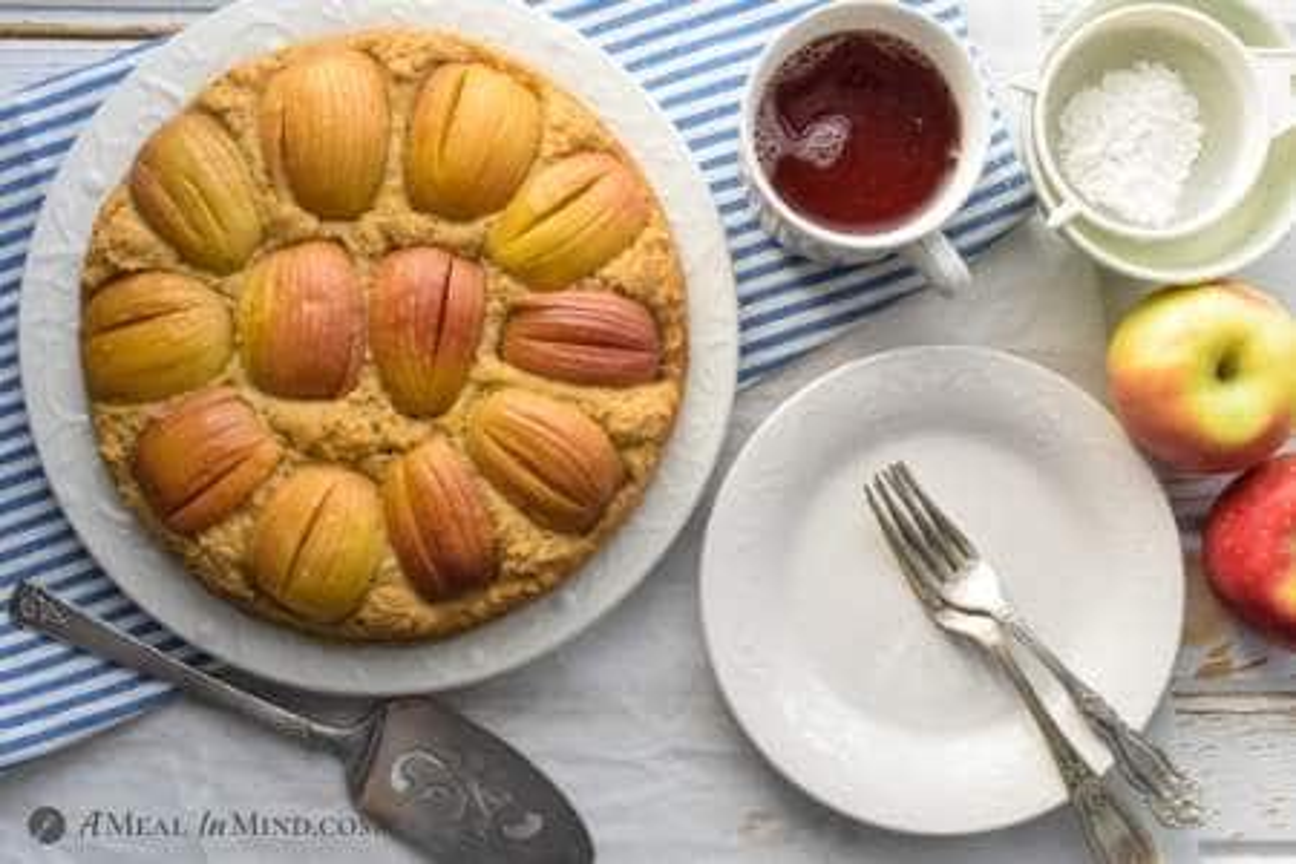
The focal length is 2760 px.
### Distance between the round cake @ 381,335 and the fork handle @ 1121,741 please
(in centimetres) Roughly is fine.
33 cm

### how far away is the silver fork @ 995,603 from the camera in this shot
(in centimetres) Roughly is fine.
110 cm

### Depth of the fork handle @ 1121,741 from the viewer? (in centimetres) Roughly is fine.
109 cm

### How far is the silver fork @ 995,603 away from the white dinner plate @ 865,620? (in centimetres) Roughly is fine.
5 cm

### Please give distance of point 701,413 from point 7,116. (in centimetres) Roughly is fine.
30 cm

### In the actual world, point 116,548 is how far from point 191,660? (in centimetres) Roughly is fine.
6 cm

